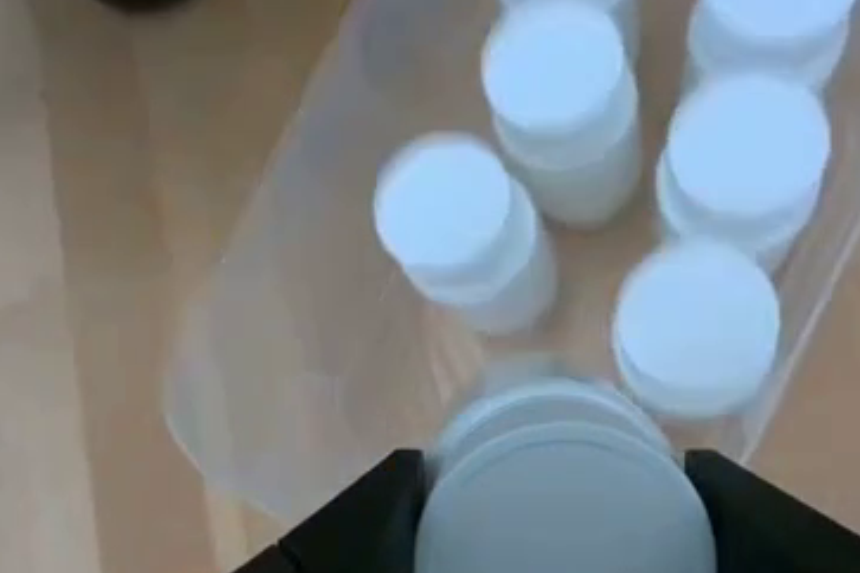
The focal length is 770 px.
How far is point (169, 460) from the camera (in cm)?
27.9
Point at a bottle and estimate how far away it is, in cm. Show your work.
Location: (465, 242)
Edge pixels: (412, 284), (522, 190)
Span in the image = √((522 - 412)² + (284 - 190)²) = 145 px
Physical span ≈ 3.6 cm
Depth = focal length × physical span / span in the image = 770 × 3.6 / 145 = 19.1 cm
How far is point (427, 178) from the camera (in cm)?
19.4
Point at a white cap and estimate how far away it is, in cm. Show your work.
Location: (697, 308)
Edge pixels: (695, 240), (695, 417)
Span in the image = 417 - 240 = 177 px
Physical span ≈ 4.0 cm
Depth = focal length × physical span / span in the image = 770 × 4.0 / 177 = 17.4 cm
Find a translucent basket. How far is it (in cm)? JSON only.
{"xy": [328, 368], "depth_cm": 27.0}
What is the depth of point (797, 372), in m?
0.231
